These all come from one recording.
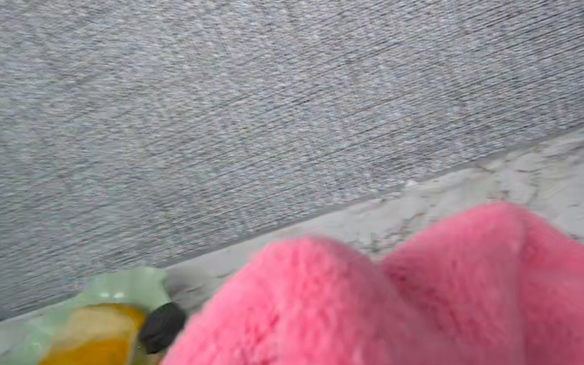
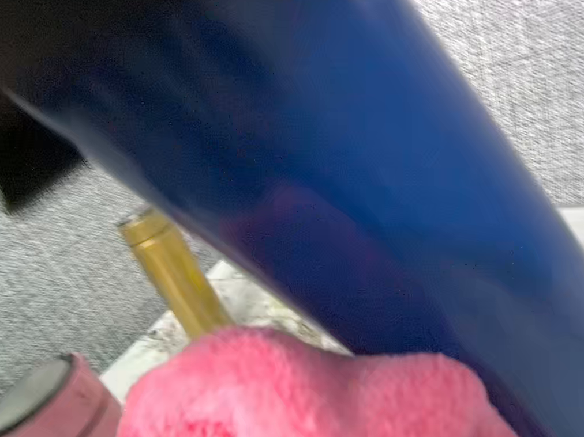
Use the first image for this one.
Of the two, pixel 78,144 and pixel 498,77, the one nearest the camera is pixel 498,77.
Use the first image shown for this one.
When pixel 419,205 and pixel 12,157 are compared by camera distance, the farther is pixel 12,157.
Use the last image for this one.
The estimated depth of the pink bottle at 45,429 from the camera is 0.223 meters.
